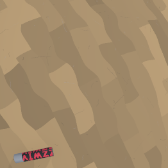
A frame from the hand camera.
[request] What is the distance between the camera and the battery located at [33, 154]?
1) 5 inches
2) 8 inches
[reply] 1
[request] What's the as-the-crow-flies distance from the battery located at [33, 154] to point [52, 54]?
1) 7 inches
2) 4 inches
[reply] 2
[request] Give the depth of point [6, 114] relative to the camera.
1) 12 inches
2) 6 inches
[reply] 2
[request] I want to know how far point [156, 150] is from the camera.
1) 3 inches
2) 7 inches
[reply] 2
[request] Check: point [147, 76] nearer than 10 inches to camera?
1) Yes
2) No
[reply] 1
[request] Find the distance between point [29, 29] and the camera.
1) 13 inches
2) 57 inches
3) 27 inches
4) 6 inches
[reply] 4
[request] How far is point [52, 54] from where the picture was taken?
1) 7 inches
2) 37 inches
3) 21 inches
4) 12 inches
[reply] 1
[request] I want to know how far point [37, 143] is from the camera.
1) 12 inches
2) 6 inches
[reply] 2
